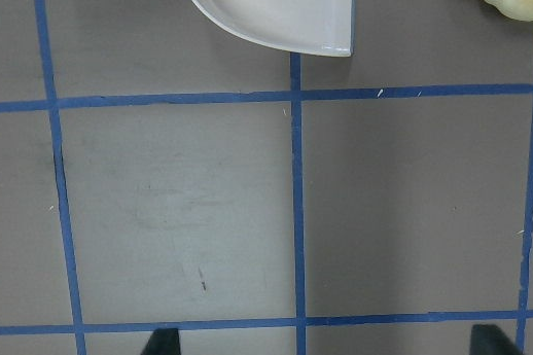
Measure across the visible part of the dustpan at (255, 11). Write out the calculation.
Actual size ≈ 14.0 cm
Edge pixels: (202, 11), (352, 11)
Apparent size = 352 − 202 = 150 px
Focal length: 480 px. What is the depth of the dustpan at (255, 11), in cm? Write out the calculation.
Distance from the camera = focal length × actual size / apparent size = 480 × 14.0 / 150 = 44.8 cm
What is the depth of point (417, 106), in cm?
47.5
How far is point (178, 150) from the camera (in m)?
0.48
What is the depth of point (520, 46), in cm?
46.5
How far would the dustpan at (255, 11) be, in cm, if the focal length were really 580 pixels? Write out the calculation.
Distance from the camera = focal length × actual size / apparent size = 580 × 14.0 / 150 = 54.1 cm
